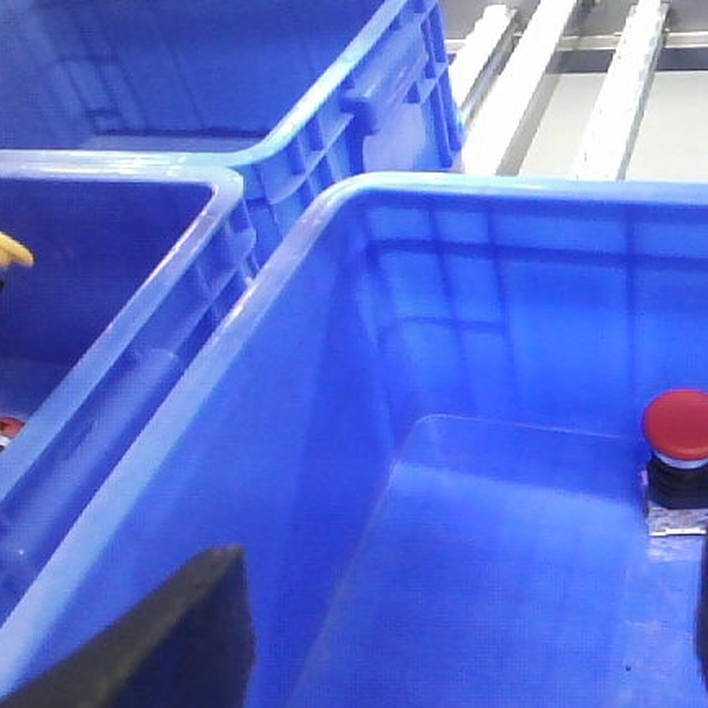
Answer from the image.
1. Which way across the photo must the blue crate at 408,419 be dragged so that it reaches the red button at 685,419? Answer right or left.
right
2. Quick check: if the gripper pushes 40 cm straight ahead, do the fingertips go beyond the blue crate at 408,419?
Yes
